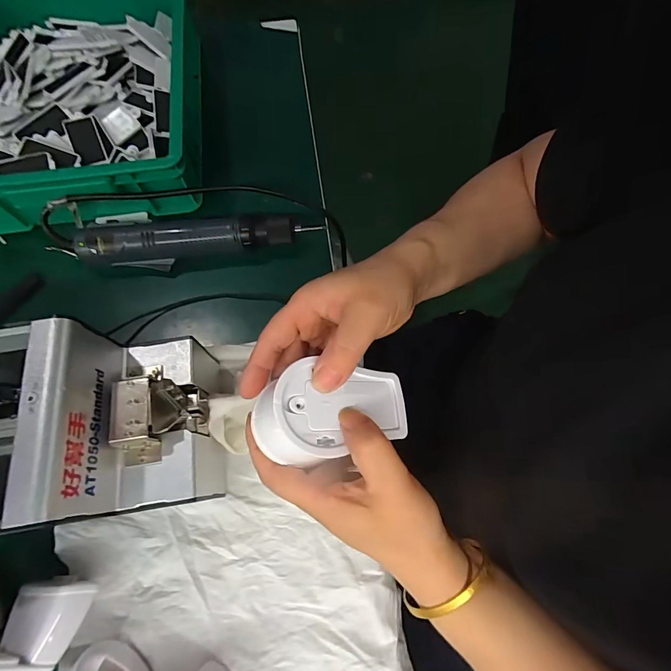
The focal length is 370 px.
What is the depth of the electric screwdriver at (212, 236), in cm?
40.9
